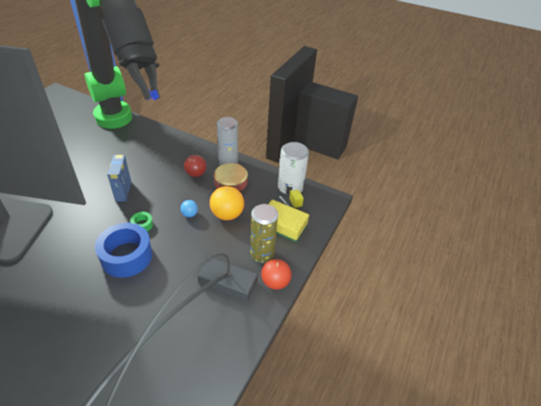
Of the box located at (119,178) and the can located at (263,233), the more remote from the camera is the box.
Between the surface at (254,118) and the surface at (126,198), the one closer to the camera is the surface at (126,198).
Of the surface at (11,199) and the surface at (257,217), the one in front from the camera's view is the surface at (257,217).
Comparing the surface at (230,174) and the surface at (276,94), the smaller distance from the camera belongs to the surface at (230,174).
